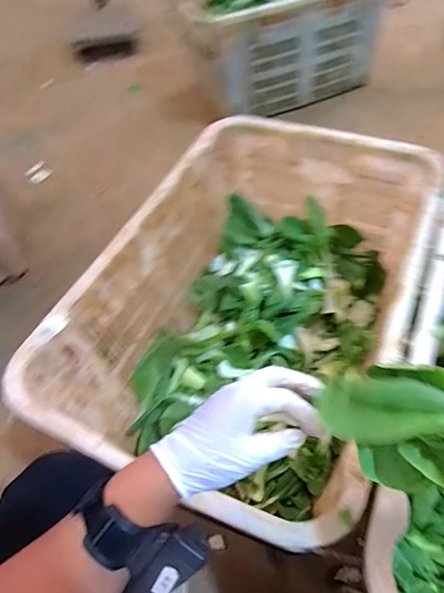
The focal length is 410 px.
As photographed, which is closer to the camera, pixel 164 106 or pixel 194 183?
pixel 194 183

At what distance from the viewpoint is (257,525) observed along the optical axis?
1.323 feet

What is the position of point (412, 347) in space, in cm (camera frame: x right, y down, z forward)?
(23.9, 6.4, 49.0)

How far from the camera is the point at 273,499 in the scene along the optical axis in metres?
0.701

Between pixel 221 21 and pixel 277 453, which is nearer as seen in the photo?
pixel 277 453

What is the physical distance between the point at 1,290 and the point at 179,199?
64.5 centimetres

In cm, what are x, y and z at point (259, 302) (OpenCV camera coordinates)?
(8.0, 1.3, 85.8)

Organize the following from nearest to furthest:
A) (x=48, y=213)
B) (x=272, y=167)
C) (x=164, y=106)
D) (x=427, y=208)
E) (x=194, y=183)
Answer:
(x=427, y=208), (x=194, y=183), (x=272, y=167), (x=48, y=213), (x=164, y=106)

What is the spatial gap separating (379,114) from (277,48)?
40.4 centimetres

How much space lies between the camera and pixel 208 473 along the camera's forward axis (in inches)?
12.01

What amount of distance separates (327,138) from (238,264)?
1.053 ft

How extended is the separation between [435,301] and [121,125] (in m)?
1.567

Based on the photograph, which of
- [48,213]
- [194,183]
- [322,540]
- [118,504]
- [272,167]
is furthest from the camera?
[48,213]

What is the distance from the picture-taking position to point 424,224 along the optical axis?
1.956ft

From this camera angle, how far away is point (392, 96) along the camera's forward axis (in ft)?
4.479

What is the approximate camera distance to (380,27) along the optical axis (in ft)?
4.162

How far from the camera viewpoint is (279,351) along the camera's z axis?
0.826 metres

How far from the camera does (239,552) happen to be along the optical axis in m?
0.694

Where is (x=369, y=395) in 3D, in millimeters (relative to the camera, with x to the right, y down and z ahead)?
(112, 76, 300)

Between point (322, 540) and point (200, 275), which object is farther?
point (200, 275)

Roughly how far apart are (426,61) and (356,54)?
0.830ft

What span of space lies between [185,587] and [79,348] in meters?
0.416

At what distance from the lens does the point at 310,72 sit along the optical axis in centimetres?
130.1
